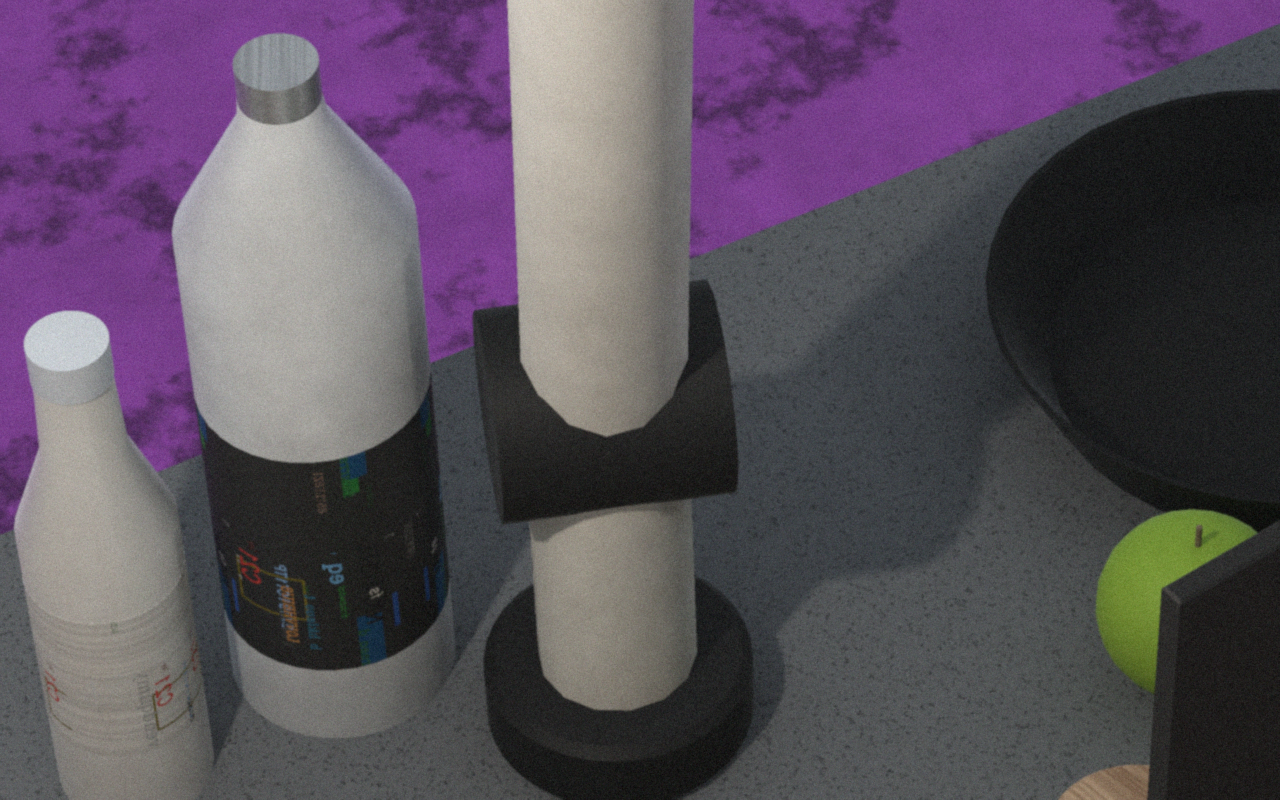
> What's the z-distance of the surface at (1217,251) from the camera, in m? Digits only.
2.04
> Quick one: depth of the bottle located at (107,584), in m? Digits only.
1.75
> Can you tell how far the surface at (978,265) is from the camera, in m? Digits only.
2.04
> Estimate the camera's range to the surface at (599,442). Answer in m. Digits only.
1.72
